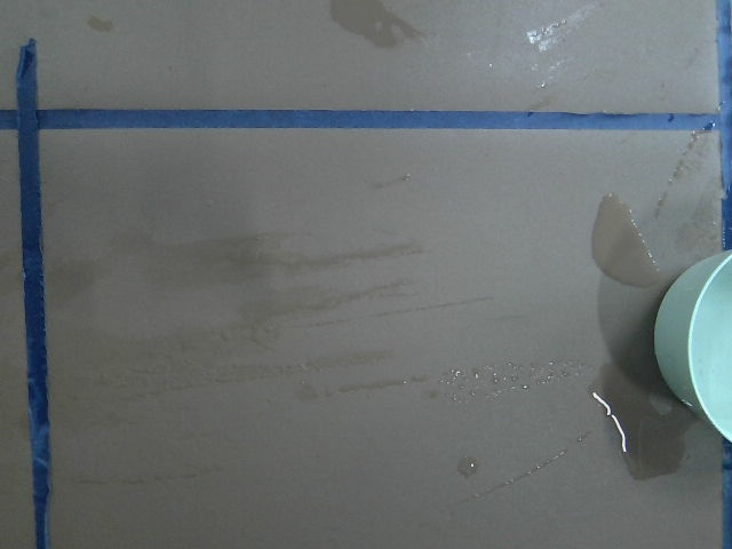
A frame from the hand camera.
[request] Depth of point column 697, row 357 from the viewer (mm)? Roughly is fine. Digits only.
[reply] 313
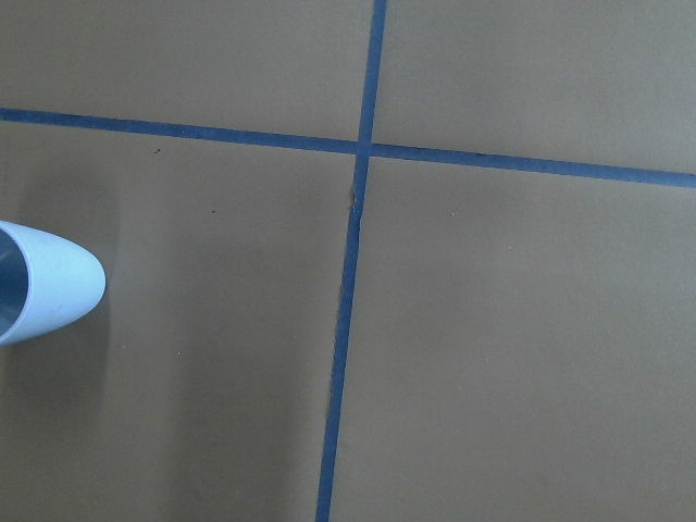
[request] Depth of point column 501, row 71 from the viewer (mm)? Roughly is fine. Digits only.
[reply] 384
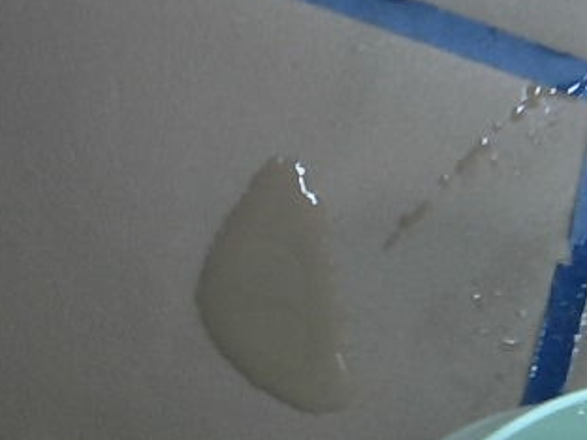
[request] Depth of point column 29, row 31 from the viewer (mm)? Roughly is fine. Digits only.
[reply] 197
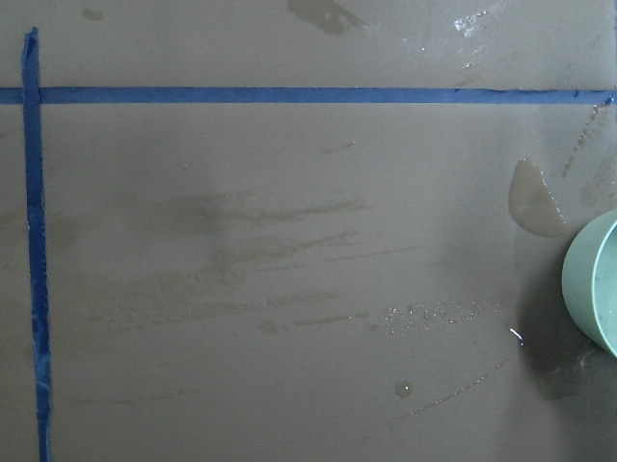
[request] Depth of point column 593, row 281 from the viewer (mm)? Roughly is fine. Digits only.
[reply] 270
